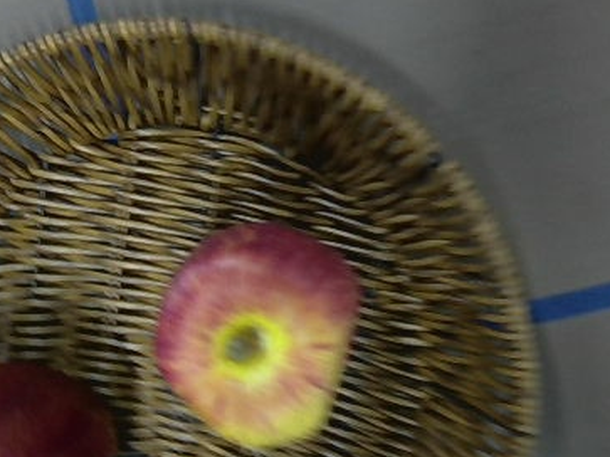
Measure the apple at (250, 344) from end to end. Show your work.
Actual span ~ 7.4 cm
Opposite edges: (224, 436), (284, 225)
Span in pixels = sqrt((284 - 224)**2 + (436 - 225)**2) = 219 px
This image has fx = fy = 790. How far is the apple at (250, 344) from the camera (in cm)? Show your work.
Depth = focal length * actual span / span in pixels = 790 * 7.4 / 219 = 26.7 cm
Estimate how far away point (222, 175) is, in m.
0.300
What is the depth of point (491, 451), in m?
0.295
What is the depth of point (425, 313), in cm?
30.3
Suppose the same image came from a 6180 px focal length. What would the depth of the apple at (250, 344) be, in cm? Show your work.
Depth = focal length * actual span / span in pixels = 6180 * 7.4 / 219 = 208.8 cm
